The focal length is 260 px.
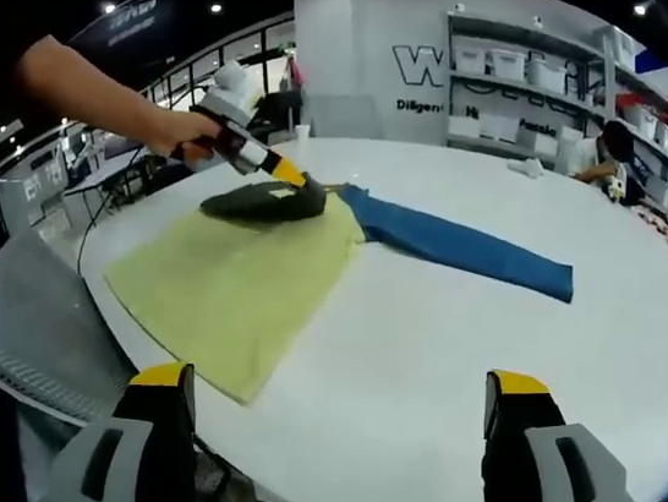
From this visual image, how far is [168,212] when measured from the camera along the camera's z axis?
501 mm

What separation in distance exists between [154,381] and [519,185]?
31.58 inches

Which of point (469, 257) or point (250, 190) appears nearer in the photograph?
point (469, 257)

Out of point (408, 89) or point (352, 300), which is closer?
point (352, 300)

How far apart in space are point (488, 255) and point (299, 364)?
268mm

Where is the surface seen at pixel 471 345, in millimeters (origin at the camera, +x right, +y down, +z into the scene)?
(118, 81, 188)

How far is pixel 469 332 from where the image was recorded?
0.20 metres

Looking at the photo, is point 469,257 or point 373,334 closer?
point 373,334

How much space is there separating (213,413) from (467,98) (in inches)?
112.24

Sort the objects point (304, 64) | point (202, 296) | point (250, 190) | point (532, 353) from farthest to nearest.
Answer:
1. point (304, 64)
2. point (250, 190)
3. point (202, 296)
4. point (532, 353)

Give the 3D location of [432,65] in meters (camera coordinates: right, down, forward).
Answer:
(0.999, -1.884, 1.992)

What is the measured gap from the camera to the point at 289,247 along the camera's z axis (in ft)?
1.09

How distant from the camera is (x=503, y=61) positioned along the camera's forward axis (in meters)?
1.25

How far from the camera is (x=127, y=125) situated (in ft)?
0.77

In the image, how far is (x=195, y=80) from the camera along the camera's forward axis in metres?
3.76

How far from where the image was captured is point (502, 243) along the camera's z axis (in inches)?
12.61

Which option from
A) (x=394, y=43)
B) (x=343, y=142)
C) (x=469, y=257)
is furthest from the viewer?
(x=394, y=43)

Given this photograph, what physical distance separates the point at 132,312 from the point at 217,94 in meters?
0.28

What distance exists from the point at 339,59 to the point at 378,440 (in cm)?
300.0

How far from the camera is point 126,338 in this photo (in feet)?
0.66

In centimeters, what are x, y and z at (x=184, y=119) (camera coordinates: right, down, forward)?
(-19.2, -16.9, 26.0)

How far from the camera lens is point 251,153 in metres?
0.29

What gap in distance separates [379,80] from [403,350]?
9.435 ft
